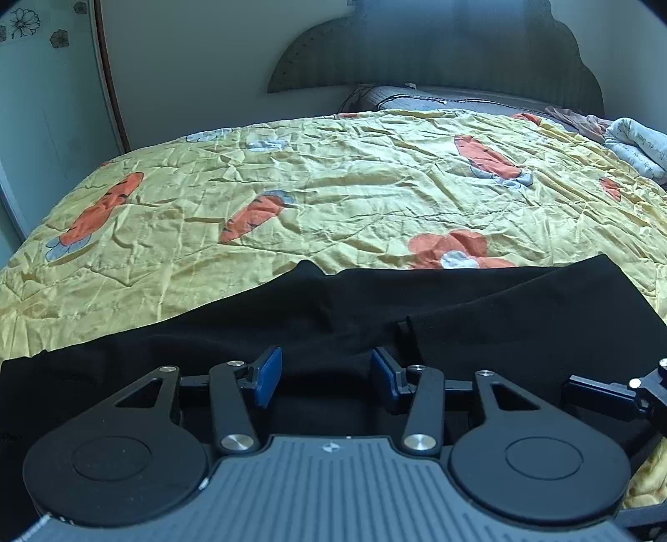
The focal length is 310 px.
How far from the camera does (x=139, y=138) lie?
1.187m

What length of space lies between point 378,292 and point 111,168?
630mm

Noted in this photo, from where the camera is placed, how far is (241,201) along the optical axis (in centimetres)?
33.9

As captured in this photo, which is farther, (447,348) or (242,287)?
(242,287)

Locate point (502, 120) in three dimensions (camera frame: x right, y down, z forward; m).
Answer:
(0.443, -0.409, 0.628)

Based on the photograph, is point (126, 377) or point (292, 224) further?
point (292, 224)

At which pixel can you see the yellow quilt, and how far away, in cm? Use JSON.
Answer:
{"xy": [334, 188], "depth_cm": 34.4}

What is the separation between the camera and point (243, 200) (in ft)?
1.119

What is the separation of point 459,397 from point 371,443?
4.5cm

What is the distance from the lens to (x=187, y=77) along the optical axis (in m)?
1.053

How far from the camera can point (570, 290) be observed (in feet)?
0.635

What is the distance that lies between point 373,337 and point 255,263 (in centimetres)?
12.5

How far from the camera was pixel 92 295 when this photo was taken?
23.2 cm

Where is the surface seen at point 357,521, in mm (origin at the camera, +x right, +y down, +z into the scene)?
(5, 40, 40)

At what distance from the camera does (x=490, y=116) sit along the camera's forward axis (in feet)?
2.158

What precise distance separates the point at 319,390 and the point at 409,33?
1.463 m

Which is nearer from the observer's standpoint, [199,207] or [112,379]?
[112,379]

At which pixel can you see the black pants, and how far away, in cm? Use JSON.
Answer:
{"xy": [459, 300], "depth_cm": 20.1}

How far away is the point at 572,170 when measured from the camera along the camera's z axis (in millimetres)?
403
